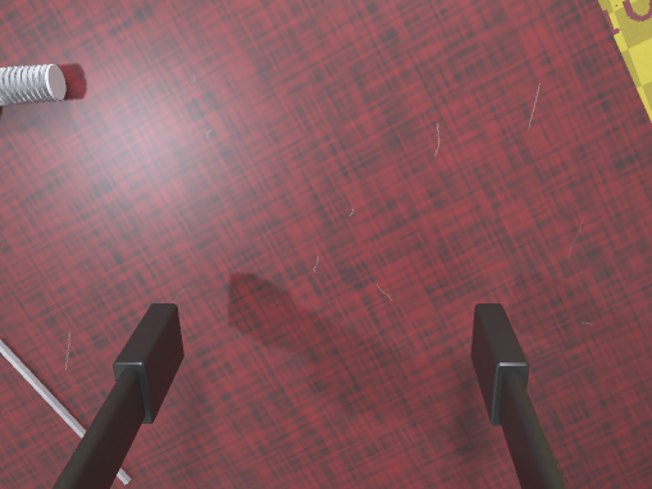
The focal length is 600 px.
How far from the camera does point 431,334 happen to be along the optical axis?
213 mm

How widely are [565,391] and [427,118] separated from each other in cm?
11.0

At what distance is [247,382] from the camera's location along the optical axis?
8.70 inches

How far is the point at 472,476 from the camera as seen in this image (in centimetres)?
22.5

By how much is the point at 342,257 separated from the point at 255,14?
86 mm

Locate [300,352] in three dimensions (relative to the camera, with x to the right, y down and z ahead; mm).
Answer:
(-9, 39, 217)

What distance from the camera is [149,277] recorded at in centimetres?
21.4

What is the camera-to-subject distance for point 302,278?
8.31 inches

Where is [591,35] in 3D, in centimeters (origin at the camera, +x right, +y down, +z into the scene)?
(8.5, -6.7, 18.8)

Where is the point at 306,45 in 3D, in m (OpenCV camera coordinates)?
(-0.006, -0.065, 0.194)

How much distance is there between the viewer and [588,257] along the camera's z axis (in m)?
0.204

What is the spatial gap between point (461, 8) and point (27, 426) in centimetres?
21.6

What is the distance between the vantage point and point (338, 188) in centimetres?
20.3

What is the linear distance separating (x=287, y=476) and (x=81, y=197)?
0.417 feet

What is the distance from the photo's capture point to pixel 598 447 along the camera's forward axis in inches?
8.63

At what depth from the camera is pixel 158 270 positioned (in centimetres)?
21.4

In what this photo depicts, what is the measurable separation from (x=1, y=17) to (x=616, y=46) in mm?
201
